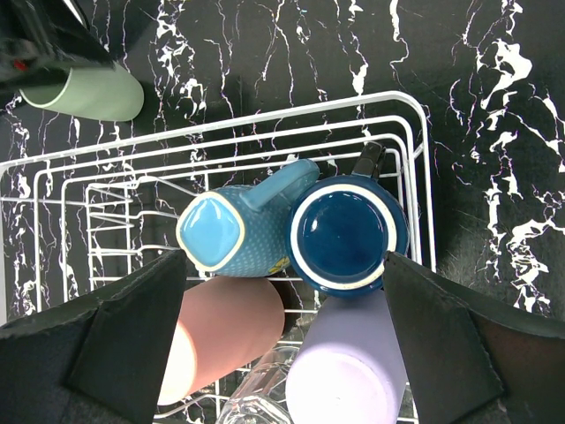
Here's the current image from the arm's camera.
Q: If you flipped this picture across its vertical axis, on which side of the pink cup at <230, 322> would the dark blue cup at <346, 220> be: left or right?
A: left
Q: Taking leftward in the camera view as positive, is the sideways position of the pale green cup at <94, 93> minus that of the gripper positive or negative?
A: positive
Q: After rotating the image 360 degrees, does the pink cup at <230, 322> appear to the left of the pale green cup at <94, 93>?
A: no
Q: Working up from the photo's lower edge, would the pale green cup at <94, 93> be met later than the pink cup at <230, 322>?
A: yes
